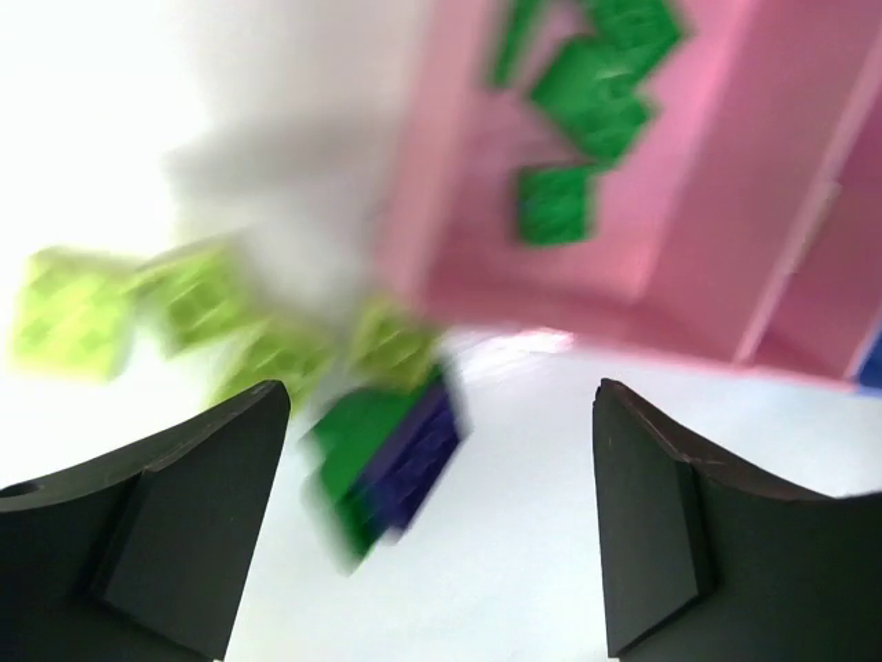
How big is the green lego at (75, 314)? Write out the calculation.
Actual size ≈ 4.3 cm
Endpoints: (65, 373), (86, 256)
Size in the image = √((86 - 65)² + (373 - 256)²) = 119 px
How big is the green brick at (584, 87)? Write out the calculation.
Actual size ≈ 4.7 cm
Endpoints: (555, 58), (635, 138)
Size in the image = √((635 - 555)² + (138 - 58)²) = 113 px
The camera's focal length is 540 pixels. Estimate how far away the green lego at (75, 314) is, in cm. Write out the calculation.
Distance = focal length × actual size / size in the image = 540 × 4.3 / 119 = 19.5 cm
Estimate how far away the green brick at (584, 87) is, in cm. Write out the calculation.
Distance = focal length × actual size / size in the image = 540 × 4.7 / 113 = 22.5 cm
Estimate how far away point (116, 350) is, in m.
0.208
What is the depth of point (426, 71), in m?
0.203
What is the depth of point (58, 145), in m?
0.183
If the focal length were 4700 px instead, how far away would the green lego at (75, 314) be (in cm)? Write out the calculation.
Distance = focal length × actual size / size in the image = 4700 × 4.3 / 119 = 169.8 cm
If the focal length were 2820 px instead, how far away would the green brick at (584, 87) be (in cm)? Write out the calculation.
Distance = focal length × actual size / size in the image = 2820 × 4.7 / 113 = 117.3 cm
